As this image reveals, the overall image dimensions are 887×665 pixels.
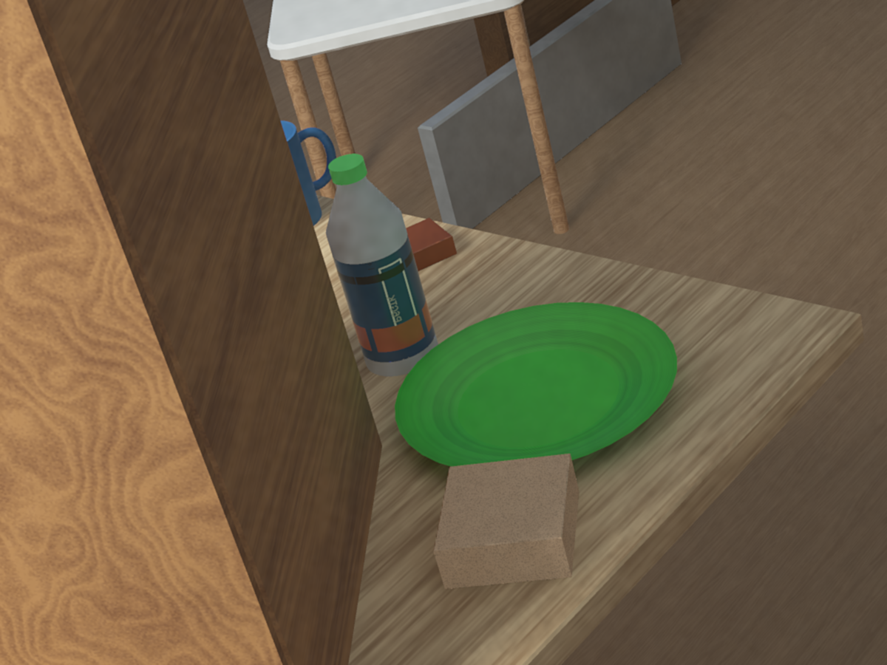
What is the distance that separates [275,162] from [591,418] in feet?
1.110

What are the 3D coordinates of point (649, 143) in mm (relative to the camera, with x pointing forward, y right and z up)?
(3196, 389, 357)

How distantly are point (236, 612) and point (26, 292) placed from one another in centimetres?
24.5

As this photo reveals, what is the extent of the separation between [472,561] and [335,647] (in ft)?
0.389

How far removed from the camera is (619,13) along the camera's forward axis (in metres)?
3.263

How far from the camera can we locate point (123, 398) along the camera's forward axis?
3.080 ft

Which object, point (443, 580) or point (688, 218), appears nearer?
point (443, 580)

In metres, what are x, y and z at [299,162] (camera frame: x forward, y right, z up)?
(1.722, -0.146, 0.174)

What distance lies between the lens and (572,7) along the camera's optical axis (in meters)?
3.454

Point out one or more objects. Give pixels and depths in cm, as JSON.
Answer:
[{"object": "box", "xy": [508, 522], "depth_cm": 121.0}, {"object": "bottle", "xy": [377, 272], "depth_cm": 142.1}]

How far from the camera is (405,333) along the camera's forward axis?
4.777 feet

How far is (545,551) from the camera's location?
3.909 ft

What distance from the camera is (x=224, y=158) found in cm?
108.1

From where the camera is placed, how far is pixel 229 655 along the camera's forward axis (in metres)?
1.041

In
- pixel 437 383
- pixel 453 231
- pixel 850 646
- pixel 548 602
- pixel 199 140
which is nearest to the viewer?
pixel 199 140

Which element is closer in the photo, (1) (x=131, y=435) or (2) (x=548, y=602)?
(1) (x=131, y=435)

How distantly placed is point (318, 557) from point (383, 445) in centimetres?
25.2

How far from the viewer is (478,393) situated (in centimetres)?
141.7
